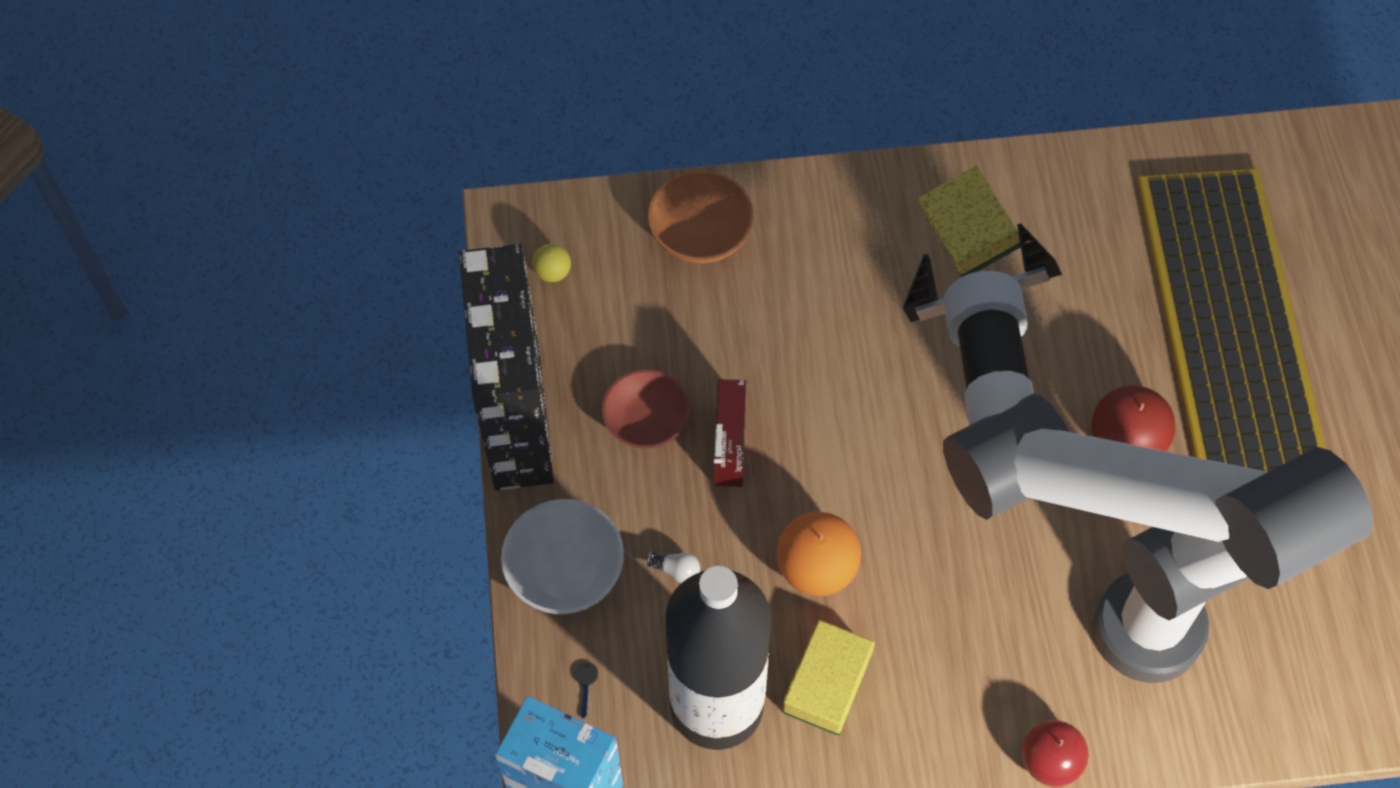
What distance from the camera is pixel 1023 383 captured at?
1.69 metres

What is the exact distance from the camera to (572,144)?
3.17 meters

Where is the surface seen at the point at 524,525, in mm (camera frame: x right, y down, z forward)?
(-169, 127, 1878)

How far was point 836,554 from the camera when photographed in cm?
181.9

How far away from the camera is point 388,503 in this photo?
2.88 meters

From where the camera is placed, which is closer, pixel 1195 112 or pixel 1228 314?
pixel 1228 314

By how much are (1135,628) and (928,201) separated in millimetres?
445

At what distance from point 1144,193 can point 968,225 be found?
13.12 inches

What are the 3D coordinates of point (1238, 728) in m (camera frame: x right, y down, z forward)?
(0.502, 0.312, 1.813)

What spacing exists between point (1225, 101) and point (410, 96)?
1344mm

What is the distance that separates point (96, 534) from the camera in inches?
112.72

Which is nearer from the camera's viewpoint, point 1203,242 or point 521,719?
point 521,719

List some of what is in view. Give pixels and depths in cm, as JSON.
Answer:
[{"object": "keyboard", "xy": [1229, 318], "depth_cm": 199.1}, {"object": "ball", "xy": [551, 262], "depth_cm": 200.0}]

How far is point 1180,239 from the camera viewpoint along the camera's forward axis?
2037 millimetres

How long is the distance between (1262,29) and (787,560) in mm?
1846

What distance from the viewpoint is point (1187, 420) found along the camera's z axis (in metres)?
1.95

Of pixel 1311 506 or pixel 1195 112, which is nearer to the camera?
pixel 1311 506

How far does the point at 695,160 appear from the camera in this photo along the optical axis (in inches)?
124.22
